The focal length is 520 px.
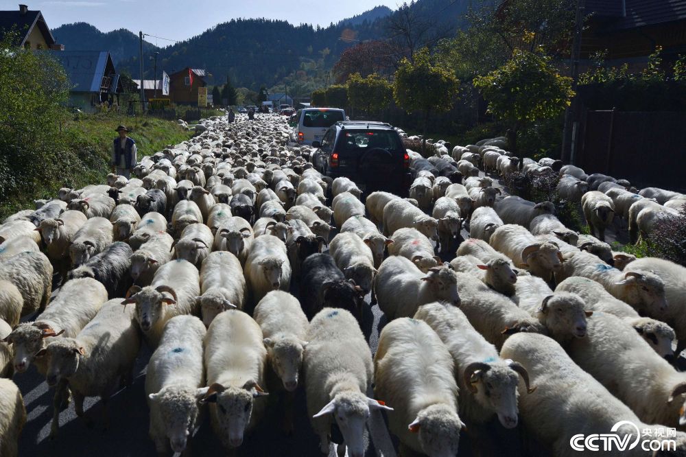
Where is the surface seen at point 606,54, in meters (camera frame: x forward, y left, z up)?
(31.92, -16.22, 10.69)

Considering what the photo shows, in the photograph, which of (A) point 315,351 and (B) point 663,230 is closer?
(A) point 315,351

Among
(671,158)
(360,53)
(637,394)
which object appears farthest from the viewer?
(360,53)

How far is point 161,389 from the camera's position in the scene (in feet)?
14.6

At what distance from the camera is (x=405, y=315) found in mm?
6352

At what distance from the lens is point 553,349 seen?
4789 mm

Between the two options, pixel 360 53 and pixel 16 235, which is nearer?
pixel 16 235

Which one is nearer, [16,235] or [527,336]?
[527,336]

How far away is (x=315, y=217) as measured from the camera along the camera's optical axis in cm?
1034

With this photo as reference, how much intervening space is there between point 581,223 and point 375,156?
203 inches

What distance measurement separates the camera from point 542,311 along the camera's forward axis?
5590 mm

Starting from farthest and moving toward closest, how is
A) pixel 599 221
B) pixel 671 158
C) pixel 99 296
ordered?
pixel 671 158
pixel 599 221
pixel 99 296

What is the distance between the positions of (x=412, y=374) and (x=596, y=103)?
2026 centimetres

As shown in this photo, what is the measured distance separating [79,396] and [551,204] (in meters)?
8.68

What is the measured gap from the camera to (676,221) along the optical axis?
29.1 feet

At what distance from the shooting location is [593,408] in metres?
4.08

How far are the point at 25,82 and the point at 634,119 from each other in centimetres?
1974

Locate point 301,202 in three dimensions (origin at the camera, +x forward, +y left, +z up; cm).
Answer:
(1199, 96, 61)

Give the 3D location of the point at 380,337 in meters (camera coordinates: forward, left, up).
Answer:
(5.41, -0.39, -1.14)

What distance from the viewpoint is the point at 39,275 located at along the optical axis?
7.20 meters

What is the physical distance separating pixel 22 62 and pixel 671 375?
17.2 meters

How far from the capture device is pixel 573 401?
4.20 m

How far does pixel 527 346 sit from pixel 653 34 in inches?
1222
